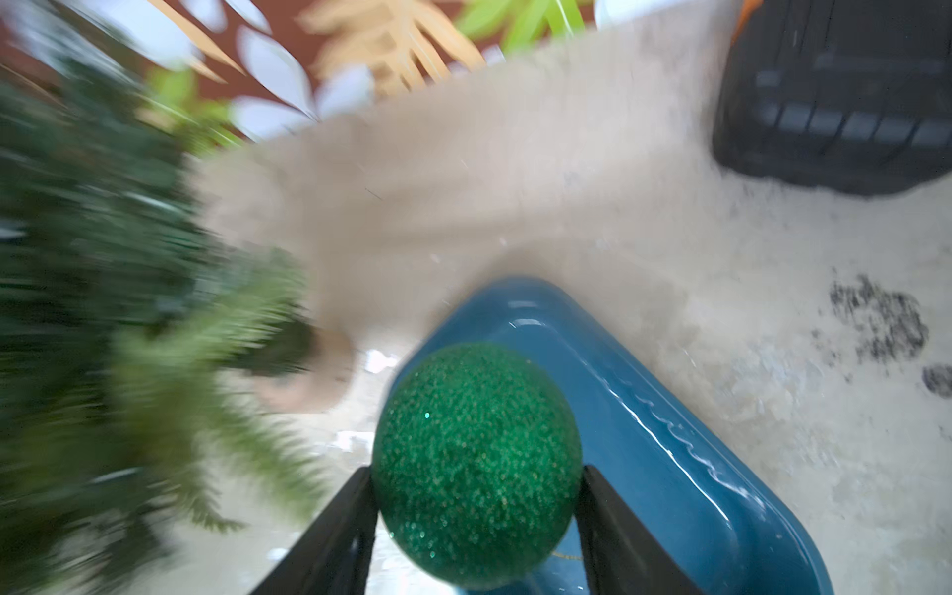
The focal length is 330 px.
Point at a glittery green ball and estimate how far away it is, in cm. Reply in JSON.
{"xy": [477, 445], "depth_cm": 7.8}
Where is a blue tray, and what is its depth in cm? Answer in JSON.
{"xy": [725, 527], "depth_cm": 21.5}
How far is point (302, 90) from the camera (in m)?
0.444
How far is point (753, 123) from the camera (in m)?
0.237
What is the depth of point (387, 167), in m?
0.397
